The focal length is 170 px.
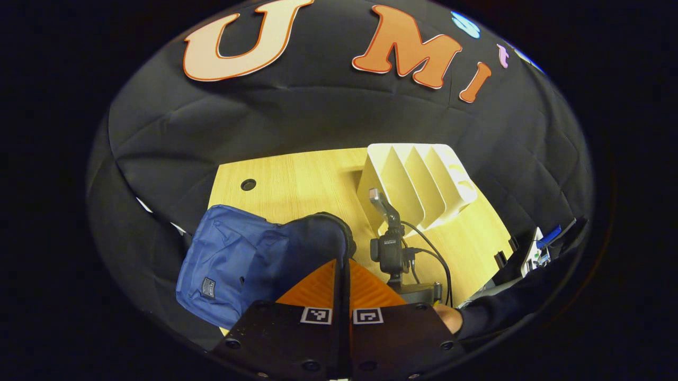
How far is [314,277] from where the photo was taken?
0.107 m

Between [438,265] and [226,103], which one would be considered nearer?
[226,103]

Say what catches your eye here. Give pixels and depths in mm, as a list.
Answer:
- blue schoolbag (233, 262): 268 mm
- white bookshelf (418, 179): 494 mm
- wooden table (302, 179): 584 mm

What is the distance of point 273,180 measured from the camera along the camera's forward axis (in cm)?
56.7

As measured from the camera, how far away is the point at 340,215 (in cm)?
51.1

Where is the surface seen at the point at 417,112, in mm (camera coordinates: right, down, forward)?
(326, -374, 566)

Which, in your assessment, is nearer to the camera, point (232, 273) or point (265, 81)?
point (232, 273)

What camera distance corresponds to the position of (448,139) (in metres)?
0.813

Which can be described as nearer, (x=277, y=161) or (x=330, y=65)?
(x=330, y=65)

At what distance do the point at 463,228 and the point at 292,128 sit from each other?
763 mm

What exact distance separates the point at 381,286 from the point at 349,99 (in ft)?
1.782

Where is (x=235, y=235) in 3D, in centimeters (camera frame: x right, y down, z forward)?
(-21.4, 10.1, 30.3)

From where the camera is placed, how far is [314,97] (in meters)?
0.421

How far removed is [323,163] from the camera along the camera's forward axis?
649 millimetres

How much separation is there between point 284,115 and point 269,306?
53.7cm

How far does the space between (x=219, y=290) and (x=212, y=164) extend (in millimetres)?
522

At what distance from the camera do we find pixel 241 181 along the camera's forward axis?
0.544m

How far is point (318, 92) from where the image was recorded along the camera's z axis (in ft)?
1.336
